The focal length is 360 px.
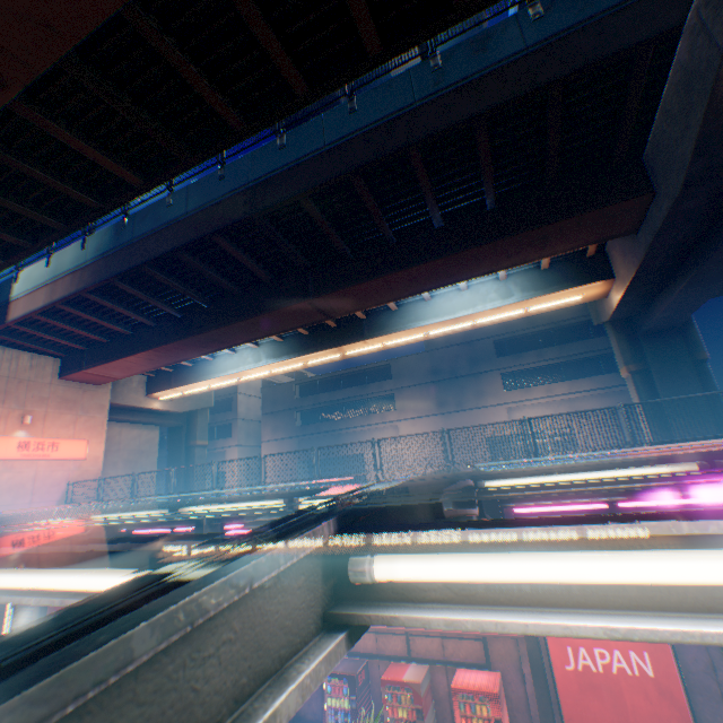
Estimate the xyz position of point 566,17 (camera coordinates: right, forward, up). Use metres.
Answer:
(4.83, 8.52, 8.10)

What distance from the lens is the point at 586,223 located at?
11086 mm

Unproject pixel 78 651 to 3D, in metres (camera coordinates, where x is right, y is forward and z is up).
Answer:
(-0.44, 0.56, -0.45)

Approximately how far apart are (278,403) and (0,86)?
115 feet

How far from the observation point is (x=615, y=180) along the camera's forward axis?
34.5 ft

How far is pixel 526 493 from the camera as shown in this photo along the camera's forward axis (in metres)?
4.24

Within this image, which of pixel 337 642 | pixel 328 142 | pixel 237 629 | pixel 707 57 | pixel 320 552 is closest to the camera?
pixel 237 629

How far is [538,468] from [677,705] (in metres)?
8.83

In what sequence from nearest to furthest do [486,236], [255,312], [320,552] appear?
[320,552] < [486,236] < [255,312]

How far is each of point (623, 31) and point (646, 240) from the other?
5.70 m

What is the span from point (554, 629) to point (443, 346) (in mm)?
33525

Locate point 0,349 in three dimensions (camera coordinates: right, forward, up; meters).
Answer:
(-17.82, 17.84, 0.59)

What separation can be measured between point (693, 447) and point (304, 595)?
11.6 meters

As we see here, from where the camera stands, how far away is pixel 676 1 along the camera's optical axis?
24.9 ft

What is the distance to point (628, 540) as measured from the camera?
3.31 ft

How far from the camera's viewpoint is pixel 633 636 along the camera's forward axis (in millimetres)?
898

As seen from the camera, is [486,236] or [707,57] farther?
[486,236]

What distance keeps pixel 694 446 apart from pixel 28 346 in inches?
1108

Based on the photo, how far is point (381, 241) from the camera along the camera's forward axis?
13.4 metres

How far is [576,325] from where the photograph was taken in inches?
1188

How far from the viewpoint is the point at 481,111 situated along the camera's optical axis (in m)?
8.89

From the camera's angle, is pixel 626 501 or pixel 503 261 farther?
pixel 503 261

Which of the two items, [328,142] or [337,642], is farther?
[328,142]
